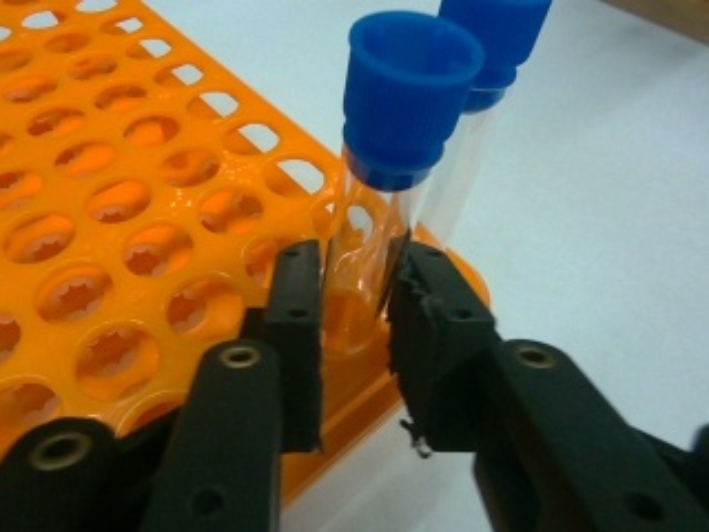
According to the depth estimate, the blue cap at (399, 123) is 56 mm from the camera.
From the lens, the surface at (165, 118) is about 153 mm away.
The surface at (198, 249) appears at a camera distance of 122 mm.
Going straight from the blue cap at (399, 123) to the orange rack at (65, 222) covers 108 mm.
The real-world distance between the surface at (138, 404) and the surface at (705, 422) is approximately 174 mm.
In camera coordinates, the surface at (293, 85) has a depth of 253 mm.
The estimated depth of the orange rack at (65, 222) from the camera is 124 mm.
